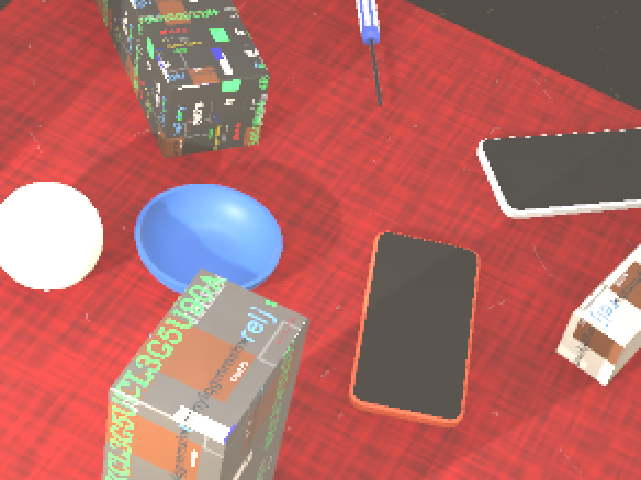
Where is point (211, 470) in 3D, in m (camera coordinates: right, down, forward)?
(-0.053, 0.112, 0.750)

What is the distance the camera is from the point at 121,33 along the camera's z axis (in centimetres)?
112.4

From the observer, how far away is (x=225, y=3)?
3.603ft

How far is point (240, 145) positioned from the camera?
109.8 centimetres

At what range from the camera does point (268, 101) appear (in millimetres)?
1136

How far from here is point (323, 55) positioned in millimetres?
1179

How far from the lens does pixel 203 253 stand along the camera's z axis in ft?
3.353

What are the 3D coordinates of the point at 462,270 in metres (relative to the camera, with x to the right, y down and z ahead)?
(0.095, 0.021, 1.041)

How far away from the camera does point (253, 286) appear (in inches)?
38.65

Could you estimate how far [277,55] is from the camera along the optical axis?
1.171m

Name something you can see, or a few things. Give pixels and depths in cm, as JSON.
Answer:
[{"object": "ball", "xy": [47, 235], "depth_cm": 93.9}, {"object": "screwdriver", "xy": [369, 29], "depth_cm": 118.7}, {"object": "box", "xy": [170, 16], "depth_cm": 107.9}, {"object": "phone", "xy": [582, 172], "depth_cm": 112.6}]
